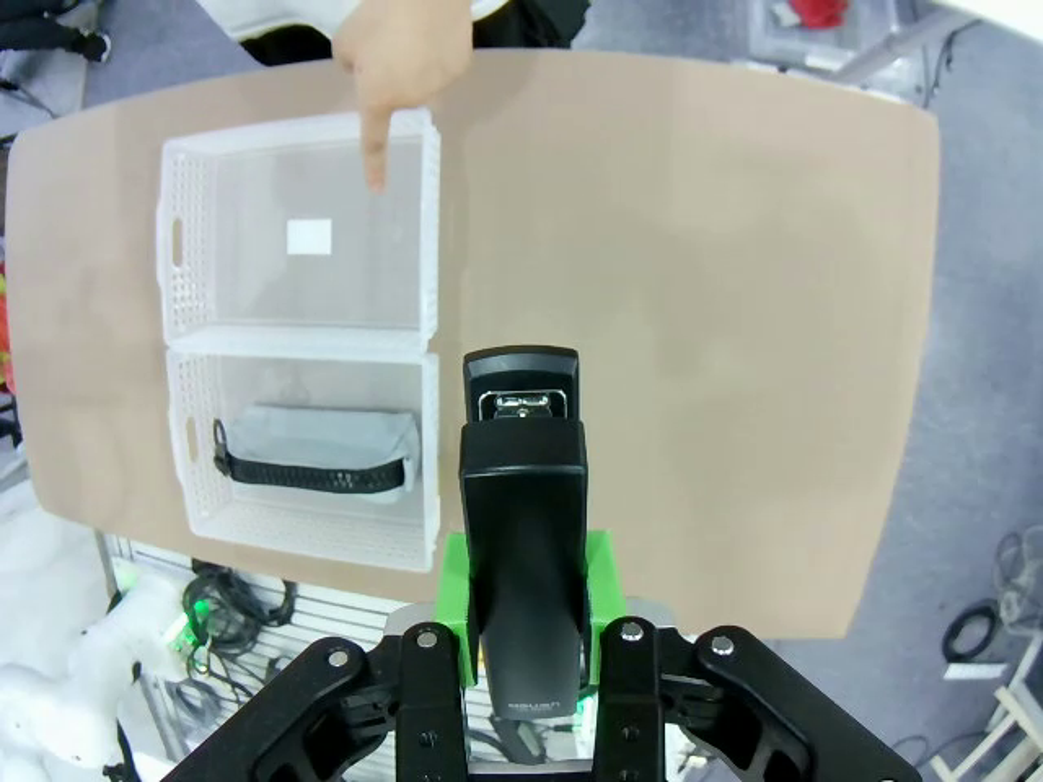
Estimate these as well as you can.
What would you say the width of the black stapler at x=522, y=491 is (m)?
0.024 m
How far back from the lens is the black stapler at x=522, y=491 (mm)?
115 mm
